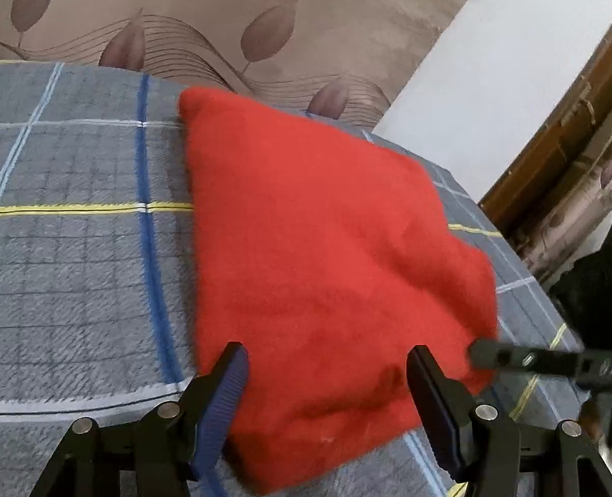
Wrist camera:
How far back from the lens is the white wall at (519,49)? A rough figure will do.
Approximately 41 cm.
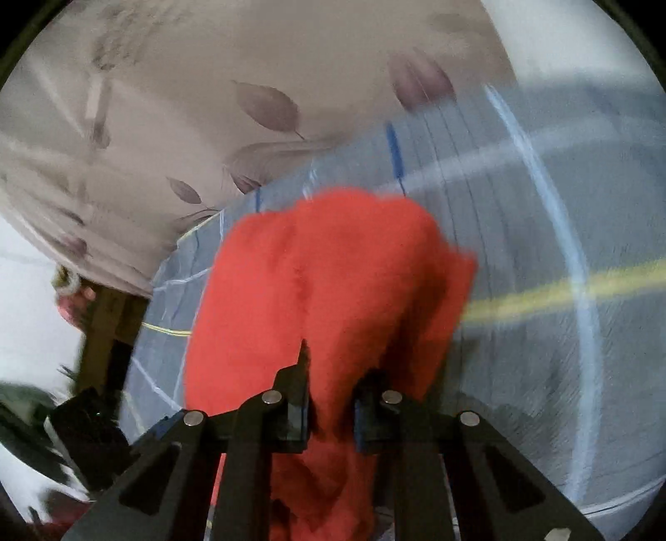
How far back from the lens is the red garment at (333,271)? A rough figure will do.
Approximately 11 cm.
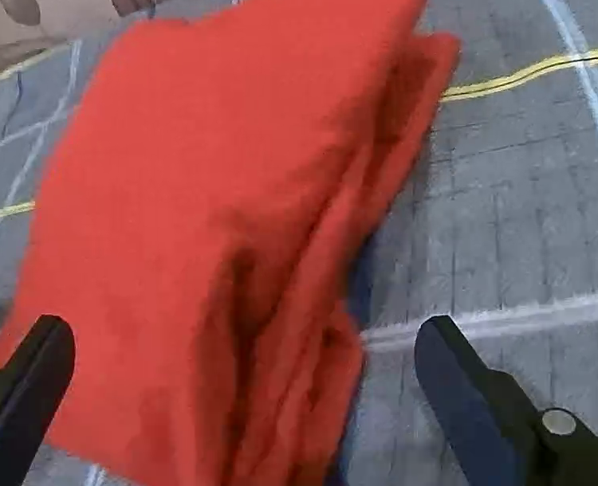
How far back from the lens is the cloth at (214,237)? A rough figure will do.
Approximately 16 cm.
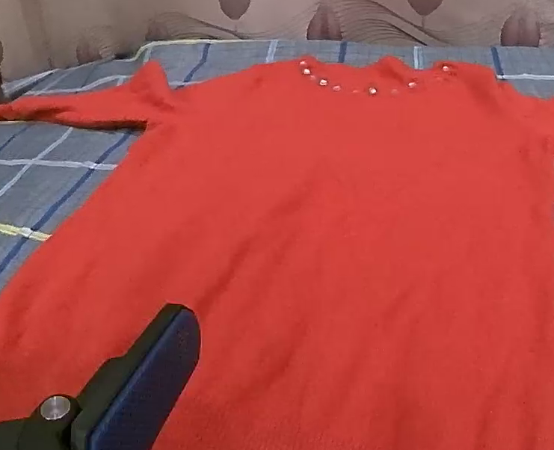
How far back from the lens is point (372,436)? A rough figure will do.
Approximately 18 cm.
